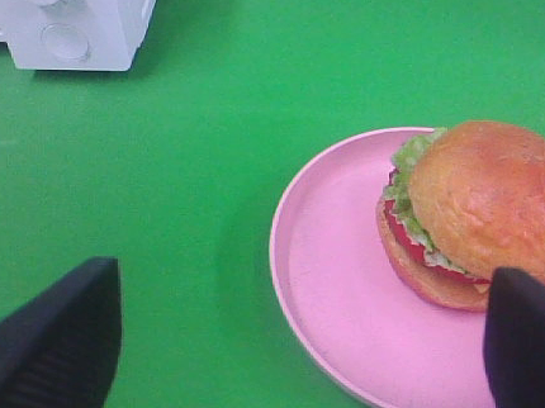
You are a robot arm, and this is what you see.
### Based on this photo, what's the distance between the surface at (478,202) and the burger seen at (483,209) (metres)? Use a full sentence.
The actual distance between the surface at (478,202) and the burger seen at (483,209) is close to 0.005 metres.

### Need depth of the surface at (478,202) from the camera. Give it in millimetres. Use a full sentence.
Measured from the camera, the surface at (478,202) is 326 millimetres away.

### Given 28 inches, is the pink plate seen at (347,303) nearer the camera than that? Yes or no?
yes

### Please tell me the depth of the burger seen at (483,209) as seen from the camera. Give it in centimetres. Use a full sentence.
The z-distance from the camera to the burger seen at (483,209) is 32.5 centimetres.

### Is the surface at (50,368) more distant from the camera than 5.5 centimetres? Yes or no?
yes

